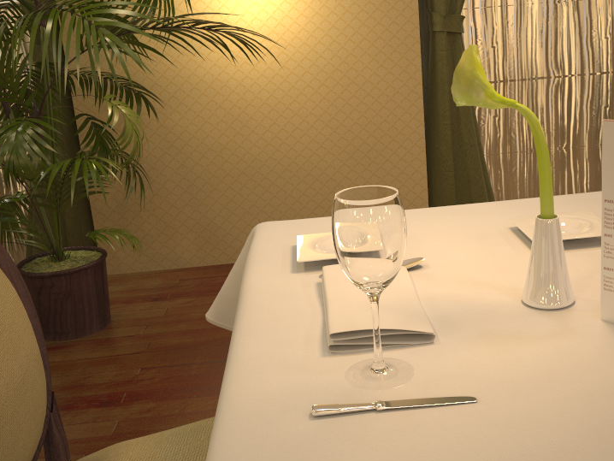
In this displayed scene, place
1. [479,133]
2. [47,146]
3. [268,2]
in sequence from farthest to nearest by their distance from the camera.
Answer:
[479,133]
[268,2]
[47,146]

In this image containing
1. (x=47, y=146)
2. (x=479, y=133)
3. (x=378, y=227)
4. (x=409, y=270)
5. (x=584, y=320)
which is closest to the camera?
(x=378, y=227)

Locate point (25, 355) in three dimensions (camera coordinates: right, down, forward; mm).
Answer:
(-456, 202, 1270)

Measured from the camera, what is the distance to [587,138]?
387 centimetres

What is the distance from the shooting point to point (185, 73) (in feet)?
11.8

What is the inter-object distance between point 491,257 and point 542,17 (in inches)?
110

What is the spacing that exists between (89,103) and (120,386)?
1525 mm

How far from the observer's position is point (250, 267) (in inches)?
53.9

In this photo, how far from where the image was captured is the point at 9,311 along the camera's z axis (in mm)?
1258

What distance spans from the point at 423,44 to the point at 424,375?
3066 millimetres

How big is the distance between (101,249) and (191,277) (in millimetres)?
571

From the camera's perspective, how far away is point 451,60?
11.9ft

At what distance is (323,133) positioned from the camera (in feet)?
12.0

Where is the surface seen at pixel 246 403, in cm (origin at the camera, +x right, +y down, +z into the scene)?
(-7, 20, 89)

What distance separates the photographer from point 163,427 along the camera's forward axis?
93.1 inches

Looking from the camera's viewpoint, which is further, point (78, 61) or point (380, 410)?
point (78, 61)

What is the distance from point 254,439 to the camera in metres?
0.81

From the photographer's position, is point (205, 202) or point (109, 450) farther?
point (205, 202)

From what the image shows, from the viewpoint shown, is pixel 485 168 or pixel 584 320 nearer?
pixel 584 320

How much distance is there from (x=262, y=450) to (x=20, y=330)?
644mm

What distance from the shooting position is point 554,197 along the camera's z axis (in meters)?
1.63

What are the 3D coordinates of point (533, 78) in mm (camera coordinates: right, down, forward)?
(1153, -776, 3784)

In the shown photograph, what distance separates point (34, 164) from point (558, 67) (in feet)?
8.63
